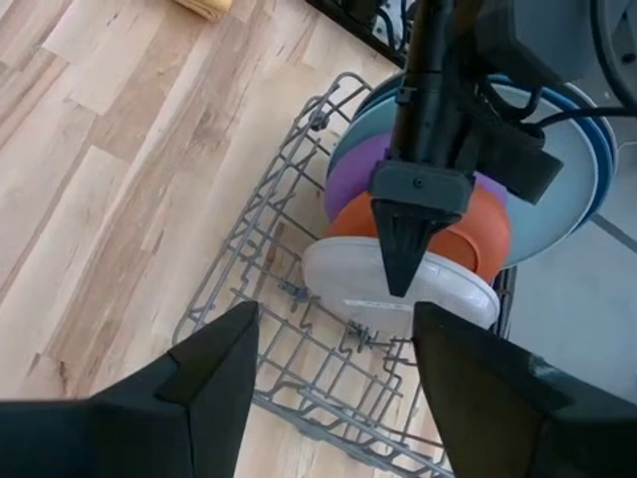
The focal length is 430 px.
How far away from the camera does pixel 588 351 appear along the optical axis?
199.1cm

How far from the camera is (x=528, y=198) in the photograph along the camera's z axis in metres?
0.299

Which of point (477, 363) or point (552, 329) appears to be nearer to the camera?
point (477, 363)

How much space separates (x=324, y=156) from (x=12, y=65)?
1.169 feet

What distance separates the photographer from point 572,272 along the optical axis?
206.0cm

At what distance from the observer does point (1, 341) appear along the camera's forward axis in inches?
14.32

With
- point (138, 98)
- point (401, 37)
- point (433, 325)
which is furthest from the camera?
point (401, 37)

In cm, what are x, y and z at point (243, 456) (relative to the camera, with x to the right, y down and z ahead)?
(-7.9, 22.7, 44.4)

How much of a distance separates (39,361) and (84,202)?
0.156 meters

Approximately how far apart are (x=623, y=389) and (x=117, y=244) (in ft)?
7.826

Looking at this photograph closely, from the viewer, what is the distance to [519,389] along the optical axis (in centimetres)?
6.5

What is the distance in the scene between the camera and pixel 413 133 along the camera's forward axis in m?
0.292

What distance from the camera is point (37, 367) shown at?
14.69 inches

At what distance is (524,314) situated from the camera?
1.853 m

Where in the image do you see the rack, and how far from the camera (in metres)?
(268, 266), 0.500 metres

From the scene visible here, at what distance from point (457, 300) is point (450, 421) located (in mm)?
254

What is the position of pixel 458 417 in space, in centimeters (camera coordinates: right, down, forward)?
(2.7, 3.4, 8.3)

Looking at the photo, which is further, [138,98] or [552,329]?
[552,329]
